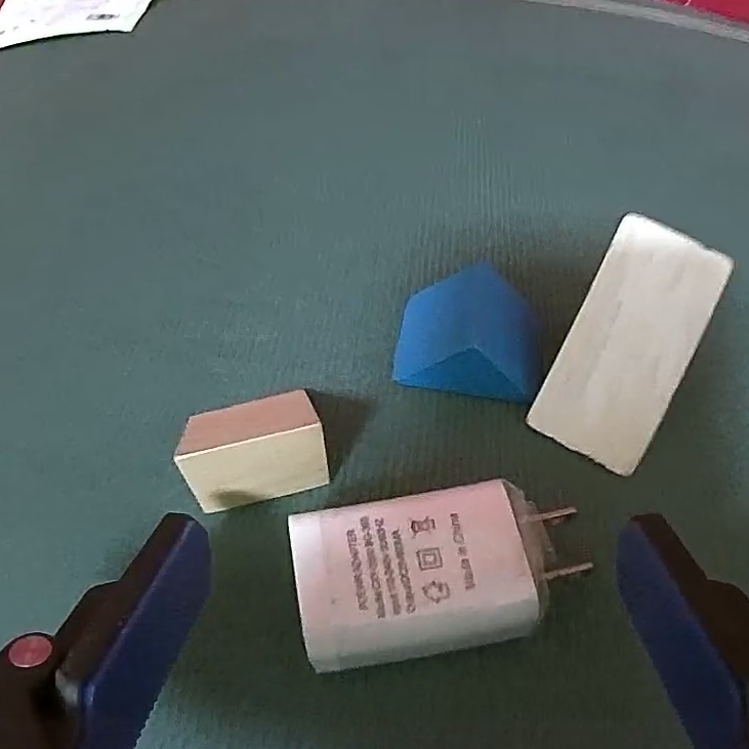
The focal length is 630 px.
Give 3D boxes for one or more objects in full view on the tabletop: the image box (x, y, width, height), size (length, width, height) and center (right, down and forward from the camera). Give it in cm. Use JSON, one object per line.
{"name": "small wooden block", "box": [174, 390, 156, 123], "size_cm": [3.1, 1.8, 2.1], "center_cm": [-2.7, 1.7, 13.9]}
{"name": "white rectangular block", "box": [527, 214, 207, 261], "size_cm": [4.3, 3.0, 4.0], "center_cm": [6.1, -0.5, 14.3]}
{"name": "blue triangular block", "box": [392, 263, 150, 140], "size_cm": [3.6, 2.7, 1.9], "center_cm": [2.4, -0.9, 15.9]}

